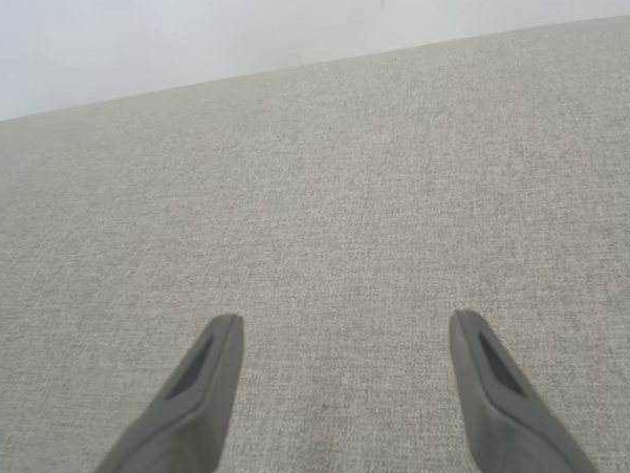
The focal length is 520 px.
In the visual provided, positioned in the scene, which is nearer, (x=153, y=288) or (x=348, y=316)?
(x=348, y=316)

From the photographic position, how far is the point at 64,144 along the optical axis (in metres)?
0.387

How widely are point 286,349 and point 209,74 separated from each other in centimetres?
55.1

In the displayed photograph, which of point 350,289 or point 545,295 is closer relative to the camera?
point 545,295

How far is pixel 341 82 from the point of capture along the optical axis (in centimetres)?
35.7

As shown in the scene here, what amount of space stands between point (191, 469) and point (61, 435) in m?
0.124

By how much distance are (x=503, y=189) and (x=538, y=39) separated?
17.7cm

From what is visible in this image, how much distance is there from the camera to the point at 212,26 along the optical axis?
24.81 inches

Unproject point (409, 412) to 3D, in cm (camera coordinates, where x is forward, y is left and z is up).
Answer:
(14.7, -2.8, -5.3)

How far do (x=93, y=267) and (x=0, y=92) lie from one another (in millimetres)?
634

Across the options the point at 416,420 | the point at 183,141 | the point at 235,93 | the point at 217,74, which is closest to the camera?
the point at 416,420

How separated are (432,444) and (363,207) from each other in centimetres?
11.6

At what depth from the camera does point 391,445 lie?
0.463 feet

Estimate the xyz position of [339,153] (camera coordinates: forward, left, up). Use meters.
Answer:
(0.269, -0.013, 0.042)

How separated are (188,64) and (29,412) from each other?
1.793 feet

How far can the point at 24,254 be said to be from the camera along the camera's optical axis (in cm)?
27.1

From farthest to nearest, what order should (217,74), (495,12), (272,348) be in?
(217,74) → (495,12) → (272,348)

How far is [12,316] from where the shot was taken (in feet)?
0.771

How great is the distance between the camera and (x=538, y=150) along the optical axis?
22.8cm

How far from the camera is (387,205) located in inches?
8.82

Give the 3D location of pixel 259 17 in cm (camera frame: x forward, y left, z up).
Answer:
(61.1, 5.9, 24.0)

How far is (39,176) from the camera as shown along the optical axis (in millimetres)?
348

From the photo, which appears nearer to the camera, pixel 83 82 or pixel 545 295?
pixel 545 295
